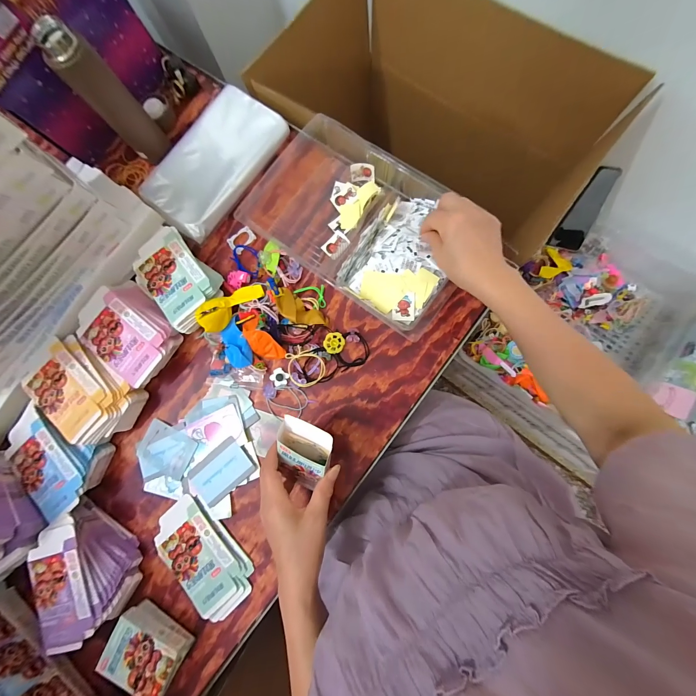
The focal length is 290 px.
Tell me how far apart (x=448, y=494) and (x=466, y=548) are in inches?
2.95

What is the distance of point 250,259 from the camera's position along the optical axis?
0.483 meters

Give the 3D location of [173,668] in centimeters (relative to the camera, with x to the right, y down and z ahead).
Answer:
(-22.3, 41.0, 37.4)

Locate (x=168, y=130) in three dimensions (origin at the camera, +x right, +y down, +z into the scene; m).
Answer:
(-0.323, -0.392, 0.526)

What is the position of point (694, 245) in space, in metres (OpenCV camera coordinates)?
(1.233, -0.364, 1.041)

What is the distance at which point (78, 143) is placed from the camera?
0.501 meters

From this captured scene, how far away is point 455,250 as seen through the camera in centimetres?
33.9

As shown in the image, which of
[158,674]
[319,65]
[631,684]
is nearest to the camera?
[631,684]

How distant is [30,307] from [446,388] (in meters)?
0.995

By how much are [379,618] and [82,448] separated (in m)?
0.457

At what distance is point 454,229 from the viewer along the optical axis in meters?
0.332

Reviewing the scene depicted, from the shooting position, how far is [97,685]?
40.8 cm

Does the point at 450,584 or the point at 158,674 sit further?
the point at 158,674

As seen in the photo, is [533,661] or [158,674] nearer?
[533,661]

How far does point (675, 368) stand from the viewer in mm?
613

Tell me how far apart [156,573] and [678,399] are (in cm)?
98.5

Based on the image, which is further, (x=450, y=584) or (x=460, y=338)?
(x=460, y=338)

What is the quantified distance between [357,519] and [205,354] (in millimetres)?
337

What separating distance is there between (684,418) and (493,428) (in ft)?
1.424

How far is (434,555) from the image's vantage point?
0.750 ft

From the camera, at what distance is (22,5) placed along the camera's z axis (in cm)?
38.1

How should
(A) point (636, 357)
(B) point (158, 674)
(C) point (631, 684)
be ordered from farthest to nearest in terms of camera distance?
(A) point (636, 357) → (B) point (158, 674) → (C) point (631, 684)

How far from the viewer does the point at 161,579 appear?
42.5cm
